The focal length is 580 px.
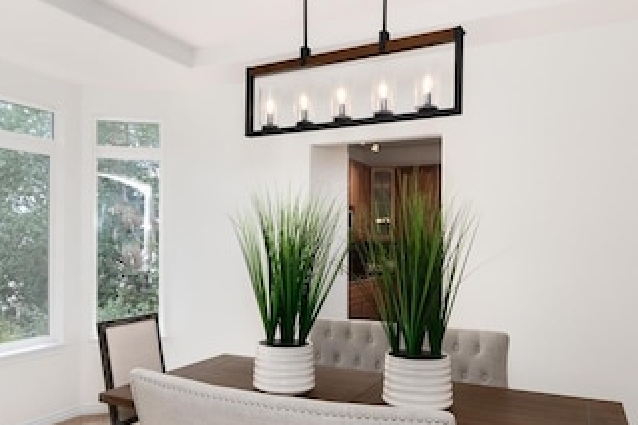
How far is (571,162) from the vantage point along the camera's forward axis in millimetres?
3454

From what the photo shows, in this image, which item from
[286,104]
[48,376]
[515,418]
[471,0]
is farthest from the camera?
[48,376]

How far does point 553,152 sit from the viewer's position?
11.5ft

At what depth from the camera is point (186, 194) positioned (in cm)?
449

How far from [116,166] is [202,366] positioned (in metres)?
2.33

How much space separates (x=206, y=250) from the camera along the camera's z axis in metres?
4.42

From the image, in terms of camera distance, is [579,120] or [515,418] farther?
[579,120]

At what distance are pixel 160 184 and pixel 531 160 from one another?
105 inches

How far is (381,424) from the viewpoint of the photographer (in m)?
1.25

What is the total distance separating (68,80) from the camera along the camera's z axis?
424cm

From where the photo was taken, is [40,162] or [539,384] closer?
[539,384]

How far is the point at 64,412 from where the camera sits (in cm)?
410

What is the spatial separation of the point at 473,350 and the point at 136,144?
3.01 meters

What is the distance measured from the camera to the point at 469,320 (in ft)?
11.8

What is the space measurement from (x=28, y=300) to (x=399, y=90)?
10.2 feet

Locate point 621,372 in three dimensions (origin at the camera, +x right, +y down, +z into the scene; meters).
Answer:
(1.60, 0.87, 3.28)

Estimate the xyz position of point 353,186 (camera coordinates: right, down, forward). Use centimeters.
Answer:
(26, -20, 479)

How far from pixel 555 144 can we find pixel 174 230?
2719 millimetres

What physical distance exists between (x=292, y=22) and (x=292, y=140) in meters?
0.83

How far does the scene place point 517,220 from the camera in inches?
140

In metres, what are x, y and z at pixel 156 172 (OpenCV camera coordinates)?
(-1.31, -0.31, 4.57)

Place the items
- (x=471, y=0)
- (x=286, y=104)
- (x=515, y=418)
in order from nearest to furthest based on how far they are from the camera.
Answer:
(x=515, y=418)
(x=286, y=104)
(x=471, y=0)
